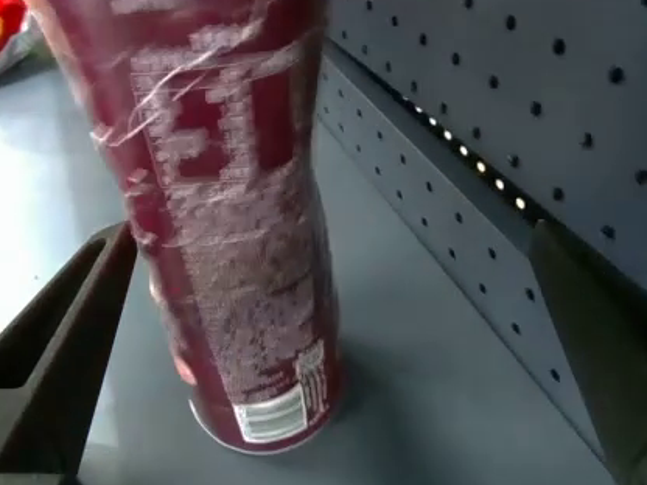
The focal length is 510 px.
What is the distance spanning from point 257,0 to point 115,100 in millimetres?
28

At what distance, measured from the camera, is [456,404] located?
21.8 cm

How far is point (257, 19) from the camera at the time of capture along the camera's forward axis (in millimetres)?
76

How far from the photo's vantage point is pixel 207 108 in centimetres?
8.2

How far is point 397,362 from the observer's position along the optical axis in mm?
232

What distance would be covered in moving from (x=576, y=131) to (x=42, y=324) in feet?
0.62

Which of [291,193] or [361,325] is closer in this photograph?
[291,193]

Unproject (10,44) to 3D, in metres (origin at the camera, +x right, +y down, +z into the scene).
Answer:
(-0.258, -0.163, 0.403)

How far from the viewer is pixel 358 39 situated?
12.37 inches

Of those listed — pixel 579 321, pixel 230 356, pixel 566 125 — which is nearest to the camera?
pixel 579 321

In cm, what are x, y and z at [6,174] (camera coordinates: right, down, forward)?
(-21.9, -4.7, 33.7)

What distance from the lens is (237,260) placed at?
10.9 centimetres

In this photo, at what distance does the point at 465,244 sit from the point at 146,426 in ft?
0.55

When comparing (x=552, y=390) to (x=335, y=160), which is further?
(x=335, y=160)

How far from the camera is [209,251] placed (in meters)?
0.11

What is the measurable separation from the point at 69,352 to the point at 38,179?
0.975 feet

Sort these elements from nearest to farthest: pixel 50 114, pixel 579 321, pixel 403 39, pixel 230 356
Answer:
pixel 579 321, pixel 230 356, pixel 403 39, pixel 50 114

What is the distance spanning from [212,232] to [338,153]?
0.822 ft

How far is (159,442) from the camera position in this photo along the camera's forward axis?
0.21 metres

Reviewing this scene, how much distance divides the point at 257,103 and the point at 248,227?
27 millimetres

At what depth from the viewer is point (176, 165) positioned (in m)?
0.09

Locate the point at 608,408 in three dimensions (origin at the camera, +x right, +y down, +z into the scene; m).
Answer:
(0.050, 0.029, 0.092)

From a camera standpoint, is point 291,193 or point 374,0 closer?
point 291,193
